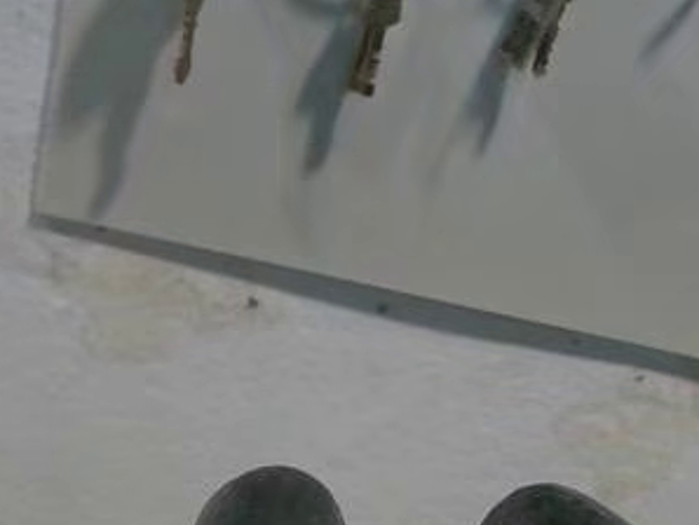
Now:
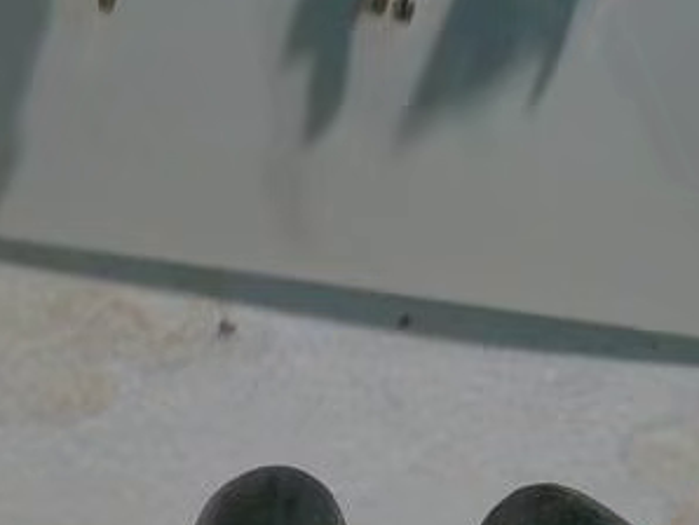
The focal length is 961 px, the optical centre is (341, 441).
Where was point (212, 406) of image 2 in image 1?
[242, 359]
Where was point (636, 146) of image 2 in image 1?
[549, 190]
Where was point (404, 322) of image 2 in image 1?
[382, 308]
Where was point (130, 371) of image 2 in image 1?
[186, 328]
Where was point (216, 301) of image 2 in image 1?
[247, 282]
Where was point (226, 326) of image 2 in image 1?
[253, 301]
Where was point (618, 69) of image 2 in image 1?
[531, 135]
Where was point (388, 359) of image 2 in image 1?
[369, 336]
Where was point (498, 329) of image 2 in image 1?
[451, 319]
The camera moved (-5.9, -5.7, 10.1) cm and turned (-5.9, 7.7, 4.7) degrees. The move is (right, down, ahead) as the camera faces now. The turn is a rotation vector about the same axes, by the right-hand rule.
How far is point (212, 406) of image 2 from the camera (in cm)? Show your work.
In image 1: (242, 359)
Lens distortion: small
Corrected for the turn = (242, 359) rotated by (5.9, -7.7, -4.7) degrees = (96, 269)
Disparity in y = 269 - 406 = -137 px
Pixels from centre = 269 - 441 = -172 px
Depth = (focal length * move down - pixels from centre * move ahead) / disparity = (961 * (-5.7) - (-172) * 10.1) / (-137) = (-5477.7 - (-1737.2)) / (-137) = -3740.5 / (-137) = 27.3 cm
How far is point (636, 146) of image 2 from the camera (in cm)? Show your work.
In image 1: (549, 190)
Lens distortion: small
Corrected for the turn = (549, 190) rotated by (5.9, -7.7, -4.7) degrees = (396, 75)
Disparity in x = 396 - 636 = -240 px
Pixels from centre = 396 - 341 = 55 px
Depth = (focal length * move right - pixels from centre * move ahead) / disparity = (961 * (-5.9) - 55 * 10.1) / (-240) = (-5669.9 - 555.5) / (-240) = -6225.4 / (-240) = 25.9 cm
